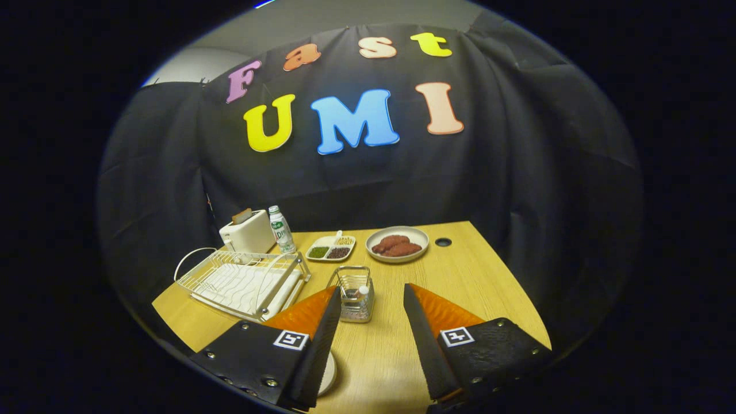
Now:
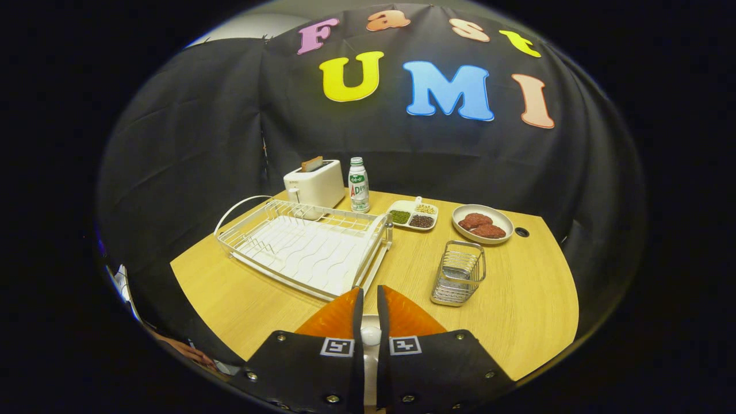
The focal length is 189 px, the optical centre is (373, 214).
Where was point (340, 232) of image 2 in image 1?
[263, 271]
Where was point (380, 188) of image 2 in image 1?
[307, 228]
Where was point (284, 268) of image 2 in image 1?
[226, 301]
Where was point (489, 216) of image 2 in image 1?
[405, 235]
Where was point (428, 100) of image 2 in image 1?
[335, 137]
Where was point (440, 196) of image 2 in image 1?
[361, 226]
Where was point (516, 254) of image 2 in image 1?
[433, 265]
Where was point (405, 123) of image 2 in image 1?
[319, 164]
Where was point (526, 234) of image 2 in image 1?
[449, 243]
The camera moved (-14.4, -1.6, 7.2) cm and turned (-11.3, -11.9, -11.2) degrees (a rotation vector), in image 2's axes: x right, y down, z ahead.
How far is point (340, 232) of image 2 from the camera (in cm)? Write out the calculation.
Match in image 1: (263, 271)
Lens distortion: too large to triangulate
Depth by eye ≈ 49.8 cm
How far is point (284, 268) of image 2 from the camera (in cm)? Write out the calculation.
Match in image 1: (226, 301)
Lens distortion: too large to triangulate
Depth by eye ≈ 37.5 cm
